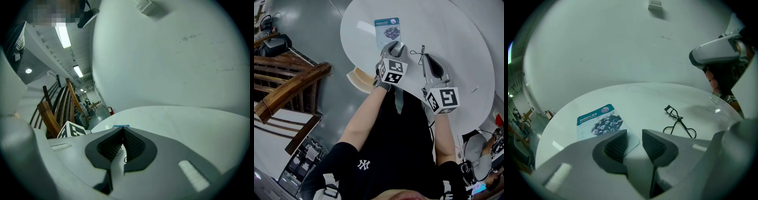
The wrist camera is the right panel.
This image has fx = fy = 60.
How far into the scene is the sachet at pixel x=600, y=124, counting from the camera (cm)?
about 12.6 centimeters
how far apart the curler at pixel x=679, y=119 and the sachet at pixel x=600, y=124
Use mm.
about 202 millimeters
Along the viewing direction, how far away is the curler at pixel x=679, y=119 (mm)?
about 128 millimeters
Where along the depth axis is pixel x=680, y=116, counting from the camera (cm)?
about 14.0 centimeters
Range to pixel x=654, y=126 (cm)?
about 12.3 centimeters
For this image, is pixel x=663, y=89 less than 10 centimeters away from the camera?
no
